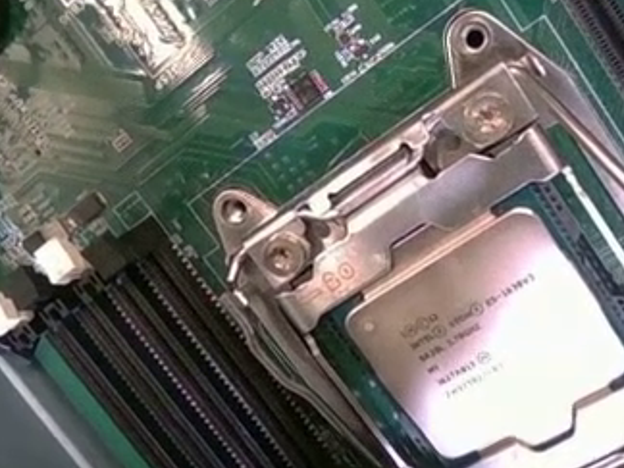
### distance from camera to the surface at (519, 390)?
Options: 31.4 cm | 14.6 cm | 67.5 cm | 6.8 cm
14.6 cm

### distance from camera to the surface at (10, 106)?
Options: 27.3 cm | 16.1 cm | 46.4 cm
16.1 cm

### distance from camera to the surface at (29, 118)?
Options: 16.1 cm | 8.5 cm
16.1 cm

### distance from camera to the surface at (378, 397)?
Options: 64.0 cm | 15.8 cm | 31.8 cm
15.8 cm

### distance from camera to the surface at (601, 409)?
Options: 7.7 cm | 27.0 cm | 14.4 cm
14.4 cm

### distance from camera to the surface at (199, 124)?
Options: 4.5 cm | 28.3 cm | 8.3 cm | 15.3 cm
15.3 cm

